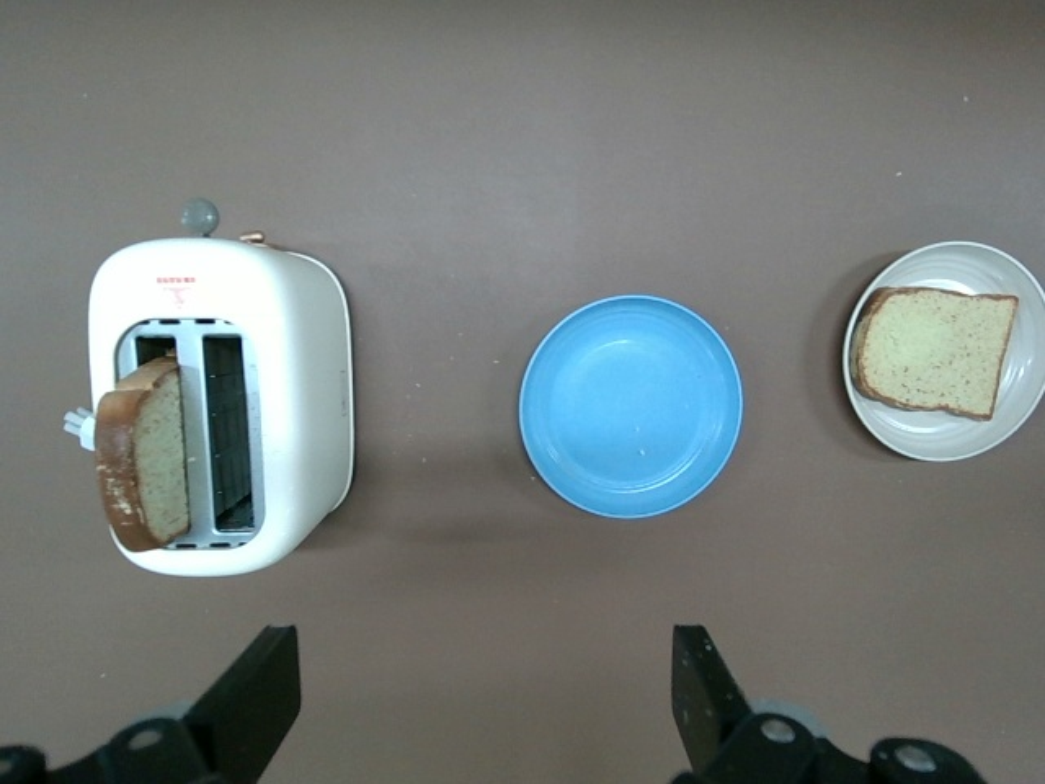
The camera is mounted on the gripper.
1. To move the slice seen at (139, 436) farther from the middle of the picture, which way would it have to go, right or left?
Left.
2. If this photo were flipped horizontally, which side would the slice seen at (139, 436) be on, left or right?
Right.
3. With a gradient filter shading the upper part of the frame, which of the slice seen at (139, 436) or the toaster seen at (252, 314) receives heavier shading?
The toaster.
